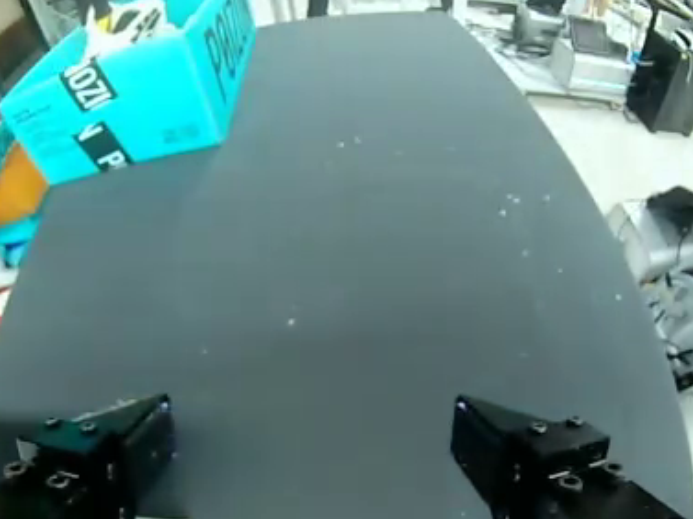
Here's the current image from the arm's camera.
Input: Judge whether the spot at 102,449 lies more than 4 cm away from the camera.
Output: Yep.
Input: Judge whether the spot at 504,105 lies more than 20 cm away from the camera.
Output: Yep.
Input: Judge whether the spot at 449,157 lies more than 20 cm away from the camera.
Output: Yep.
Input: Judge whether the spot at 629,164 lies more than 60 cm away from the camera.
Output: Yep.
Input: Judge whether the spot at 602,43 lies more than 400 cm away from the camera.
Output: Nope.
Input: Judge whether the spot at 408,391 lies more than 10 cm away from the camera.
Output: Yep.
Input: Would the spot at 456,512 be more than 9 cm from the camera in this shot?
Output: Yep.
